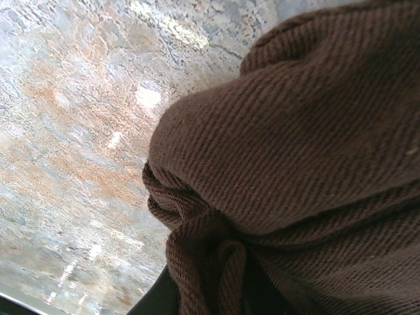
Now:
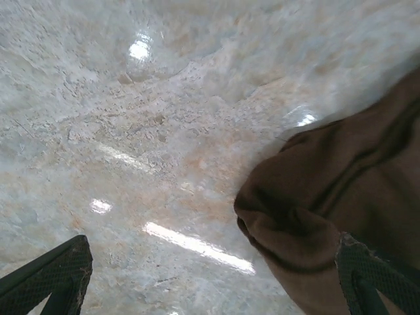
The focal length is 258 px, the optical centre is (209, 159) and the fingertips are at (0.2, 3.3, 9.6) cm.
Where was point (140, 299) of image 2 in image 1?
[57, 257]
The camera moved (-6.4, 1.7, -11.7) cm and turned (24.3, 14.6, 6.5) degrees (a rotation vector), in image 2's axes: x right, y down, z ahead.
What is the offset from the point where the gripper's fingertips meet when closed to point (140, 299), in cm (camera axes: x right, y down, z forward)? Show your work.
In image 1: (57, 257)
Lens distortion: small
With the camera's turn undone = (57, 257) rotated by (-24.3, -14.6, -6.5) degrees = (-117, 518)
Shift in x = -117 - 140 = -257 px
Pixels from centre = -117 - 209 = -326 px
Depth = (focal length * move right - pixels from centre * move ahead) / shift = (258 * (-6.4) - (-326) * (-11.7)) / (-257) = (-1651.2 - 3814.2) / (-257) = -5465.4 / (-257) = 21.3 cm
Right of the camera = (x - centre x) * depth / focal length = (140 - 209) * 21.3 / 258 = -5.7 cm
Down from the camera = (y - centre y) * depth / focal length = (299 - 159) * 21.3 / 258 = 11.6 cm
Offset = (right, down, depth) - fingertips = (-5.7, 11.6, 21.3) - (0.2, 3.3, 9.6) = (-5.9, 8.3, 11.7) cm
Would closing now pinch that exact spot? no
